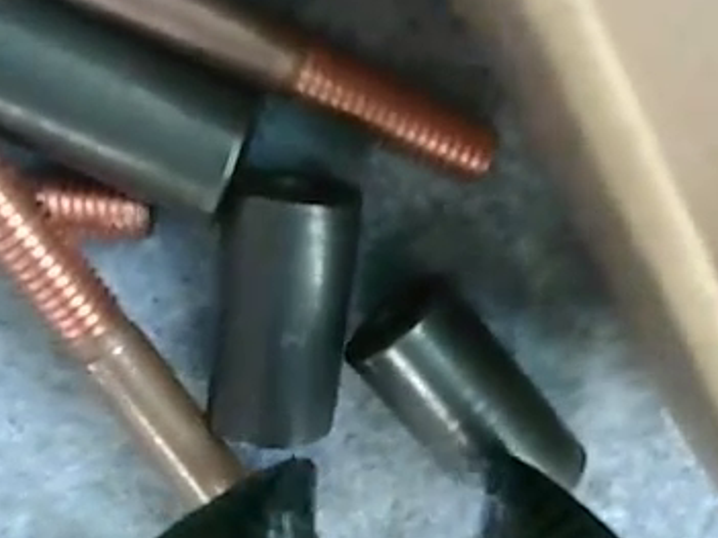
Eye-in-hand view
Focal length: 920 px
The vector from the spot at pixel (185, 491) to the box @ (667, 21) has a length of 89 mm.
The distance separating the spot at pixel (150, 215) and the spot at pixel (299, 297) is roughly 24 mm.
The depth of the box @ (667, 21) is 117 mm.
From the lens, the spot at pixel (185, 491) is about 127 mm away.
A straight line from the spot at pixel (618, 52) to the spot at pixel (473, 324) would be 40 mm long.
